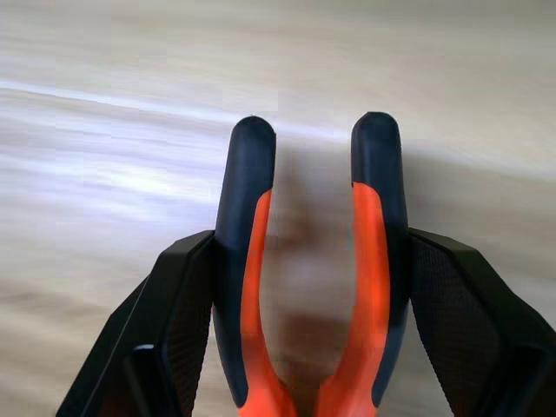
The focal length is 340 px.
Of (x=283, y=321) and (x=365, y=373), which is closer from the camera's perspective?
(x=365, y=373)

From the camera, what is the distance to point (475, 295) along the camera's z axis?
64mm

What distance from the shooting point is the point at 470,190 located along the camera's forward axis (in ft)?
0.39

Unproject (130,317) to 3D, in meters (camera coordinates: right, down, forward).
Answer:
(-0.026, 0.020, 0.063)

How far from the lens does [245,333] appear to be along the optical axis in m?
0.09

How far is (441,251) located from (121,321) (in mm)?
67

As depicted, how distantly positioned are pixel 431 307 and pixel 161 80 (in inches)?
5.18

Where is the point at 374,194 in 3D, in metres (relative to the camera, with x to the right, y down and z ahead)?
(0.026, -0.004, 0.088)

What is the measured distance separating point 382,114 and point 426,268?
0.04 m

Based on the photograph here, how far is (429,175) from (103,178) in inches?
5.09

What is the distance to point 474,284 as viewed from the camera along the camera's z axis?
6.5cm

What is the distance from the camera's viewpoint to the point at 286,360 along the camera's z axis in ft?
0.41

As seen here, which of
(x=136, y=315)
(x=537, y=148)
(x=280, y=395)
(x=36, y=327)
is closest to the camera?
(x=136, y=315)

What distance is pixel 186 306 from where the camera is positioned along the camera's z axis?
0.07 m

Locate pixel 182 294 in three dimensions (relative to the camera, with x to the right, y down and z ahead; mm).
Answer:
(-18, 17, 66)

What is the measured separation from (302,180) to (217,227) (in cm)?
5.1

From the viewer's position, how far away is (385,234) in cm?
8.6

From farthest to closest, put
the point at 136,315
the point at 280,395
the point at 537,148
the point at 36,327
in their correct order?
1. the point at 36,327
2. the point at 537,148
3. the point at 280,395
4. the point at 136,315

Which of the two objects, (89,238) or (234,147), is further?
(89,238)

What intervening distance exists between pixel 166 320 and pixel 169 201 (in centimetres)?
8.4

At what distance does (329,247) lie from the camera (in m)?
0.13

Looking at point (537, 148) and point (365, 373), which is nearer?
point (365, 373)

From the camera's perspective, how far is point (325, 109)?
132 millimetres
